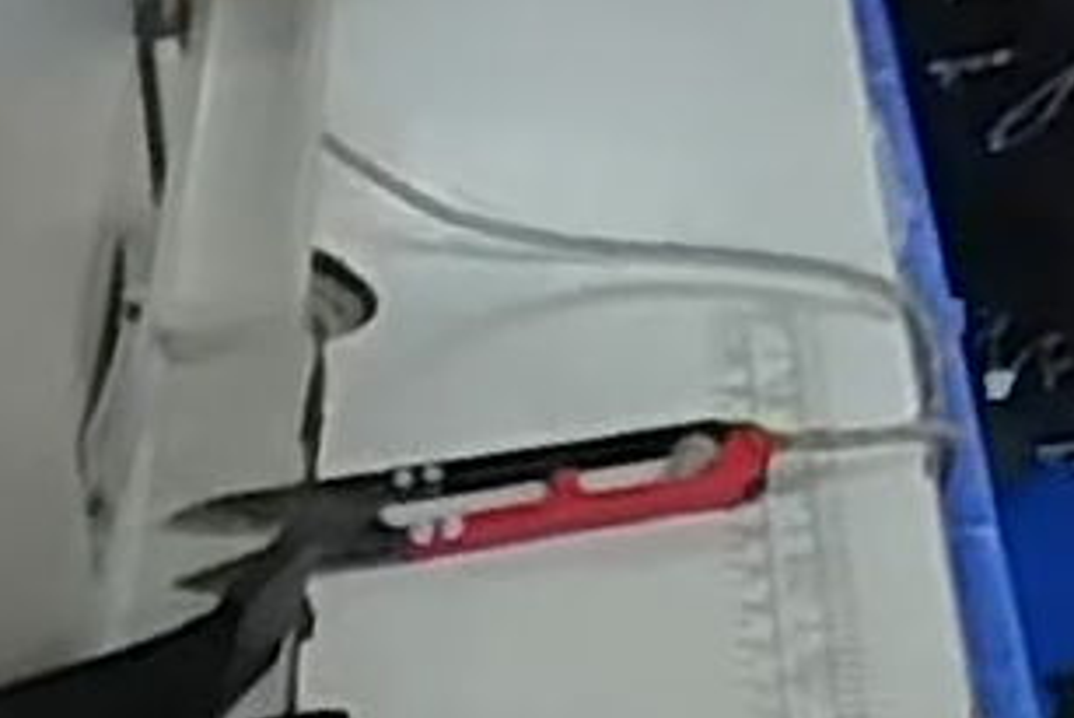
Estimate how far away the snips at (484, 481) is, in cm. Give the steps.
Endpoints: (175, 527), (785, 435)
Actual size ≈ 10.7 cm
Apparent size = √((785 − 175)² + (527 − 435)²) = 617 px
Focal length ≈ 2690 px
Distance = focal length × actual size / apparent size = 2690 × 10.7 / 617 = 46.6 cm
